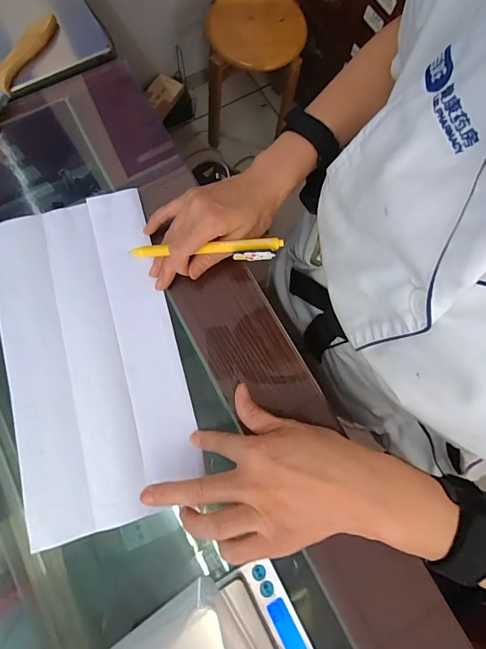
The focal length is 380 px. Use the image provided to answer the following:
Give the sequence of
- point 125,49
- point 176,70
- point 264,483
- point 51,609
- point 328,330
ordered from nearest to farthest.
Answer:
point 264,483 → point 328,330 → point 51,609 → point 125,49 → point 176,70

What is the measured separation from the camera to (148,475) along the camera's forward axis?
0.35 m

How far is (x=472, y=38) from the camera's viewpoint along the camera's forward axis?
0.555 ft

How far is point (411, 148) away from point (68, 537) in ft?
1.28

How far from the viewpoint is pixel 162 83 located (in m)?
1.23

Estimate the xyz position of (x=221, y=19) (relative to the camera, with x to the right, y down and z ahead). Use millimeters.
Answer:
(-62, -879, 946)

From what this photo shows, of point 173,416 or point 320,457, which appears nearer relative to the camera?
point 320,457

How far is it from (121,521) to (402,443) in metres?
0.28

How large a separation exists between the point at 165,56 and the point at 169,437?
133.8cm

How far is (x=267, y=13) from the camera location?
0.98m

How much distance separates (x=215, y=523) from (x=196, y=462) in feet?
0.26

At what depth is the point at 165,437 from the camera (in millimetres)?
358

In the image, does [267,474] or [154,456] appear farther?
[154,456]

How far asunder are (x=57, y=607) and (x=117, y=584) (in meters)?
0.08

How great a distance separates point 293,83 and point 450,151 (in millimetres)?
1198

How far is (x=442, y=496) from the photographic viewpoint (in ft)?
0.91

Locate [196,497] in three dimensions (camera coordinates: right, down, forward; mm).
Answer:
(-34, 116, 290)

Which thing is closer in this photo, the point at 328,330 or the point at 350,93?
the point at 350,93

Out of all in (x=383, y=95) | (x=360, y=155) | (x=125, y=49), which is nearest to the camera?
(x=360, y=155)

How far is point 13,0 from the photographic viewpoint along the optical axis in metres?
0.66

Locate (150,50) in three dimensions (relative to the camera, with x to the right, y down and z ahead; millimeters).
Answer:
(-311, -919, 1113)

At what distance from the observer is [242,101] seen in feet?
4.64

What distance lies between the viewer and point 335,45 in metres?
1.01
